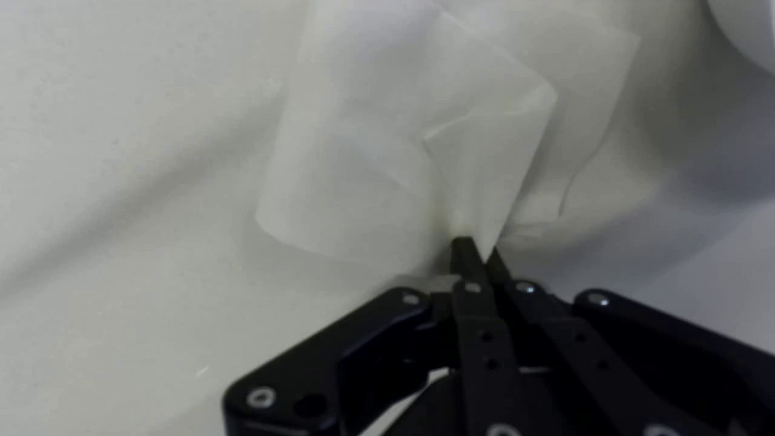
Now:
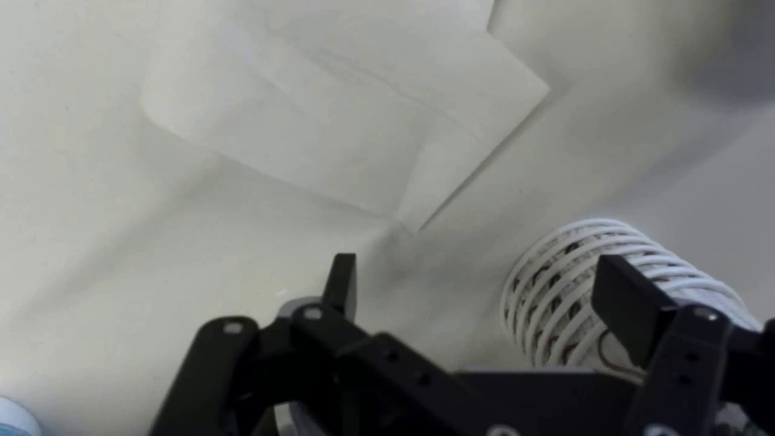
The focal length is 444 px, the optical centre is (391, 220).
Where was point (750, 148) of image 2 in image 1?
[727, 246]
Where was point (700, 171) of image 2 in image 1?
[670, 270]
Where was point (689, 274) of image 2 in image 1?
hidden
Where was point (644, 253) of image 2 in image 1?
hidden
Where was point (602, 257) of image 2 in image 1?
moved
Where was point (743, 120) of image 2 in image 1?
[720, 218]
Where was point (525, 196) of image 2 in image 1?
hidden
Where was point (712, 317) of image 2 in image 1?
on the gripper
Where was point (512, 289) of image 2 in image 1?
hidden
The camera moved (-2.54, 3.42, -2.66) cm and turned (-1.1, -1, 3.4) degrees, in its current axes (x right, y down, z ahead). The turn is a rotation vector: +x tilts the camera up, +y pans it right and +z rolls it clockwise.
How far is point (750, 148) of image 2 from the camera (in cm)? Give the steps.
Same point in image 1: (727, 246)
Lens distortion: small
Without the rotation = (727, 246) rotated by (1.1, 1, -3.4) degrees = (740, 217)
Shift in y = 217 - 148 = 69 px
Pixels from centre = 217 - 220 = -3 px
Depth = (focal length × move down - pixels from centre × move ahead) / shift = (444 × 3.42 - (-3) × (-2.66)) / 69 = (1518.48 - 7.98) / 69 = 1510.5 / 69 = 21.9 cm
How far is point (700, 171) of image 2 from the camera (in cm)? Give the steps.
Same point in image 1: (670, 270)
Lens distortion: small
Without the rotation = (670, 270) rotated by (1.1, 1, -3.4) degrees = (683, 245)
Shift in y = 245 - 171 = 74 px
Pixels from centre = 245 - 220 = 25 px
Depth = (focal length × move down - pixels from centre × move ahead) / shift = (444 × 3.42 - 25 × (-2.66)) / 74 = (1518.48 - (-66.5)) / 74 = 1584.98 / 74 = 21.4 cm
